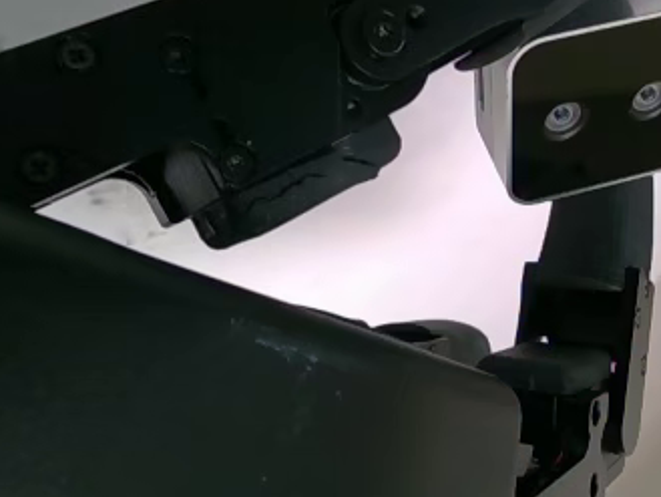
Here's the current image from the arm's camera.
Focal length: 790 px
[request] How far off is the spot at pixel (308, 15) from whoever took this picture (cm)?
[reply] 8.6 centimetres
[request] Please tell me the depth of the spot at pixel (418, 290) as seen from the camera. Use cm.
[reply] 42.2 centimetres
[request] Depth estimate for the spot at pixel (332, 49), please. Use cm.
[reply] 8.8 centimetres
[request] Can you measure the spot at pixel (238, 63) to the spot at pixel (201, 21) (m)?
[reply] 0.006 metres
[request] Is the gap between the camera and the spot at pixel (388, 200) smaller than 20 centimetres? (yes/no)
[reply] no
